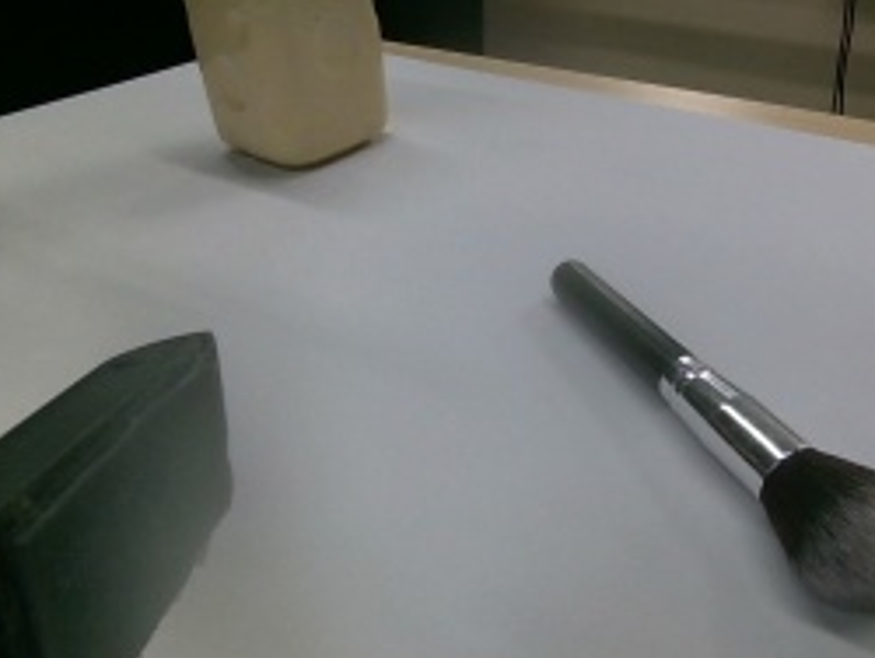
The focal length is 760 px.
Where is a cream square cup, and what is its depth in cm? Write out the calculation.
Pixel: (285, 29)
Edges: (200, 63), (380, 37)
Size in the image = √((380 - 200)² + (63 - 37)²) = 182 px
True size ≈ 9.7 cm
Depth = focal length × true size / size in the image = 760 × 9.7 / 182 = 40.5 cm
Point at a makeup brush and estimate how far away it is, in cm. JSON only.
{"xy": [855, 533], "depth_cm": 16.8}
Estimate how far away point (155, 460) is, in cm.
7.3
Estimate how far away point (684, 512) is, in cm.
20.4
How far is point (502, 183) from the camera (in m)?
0.394
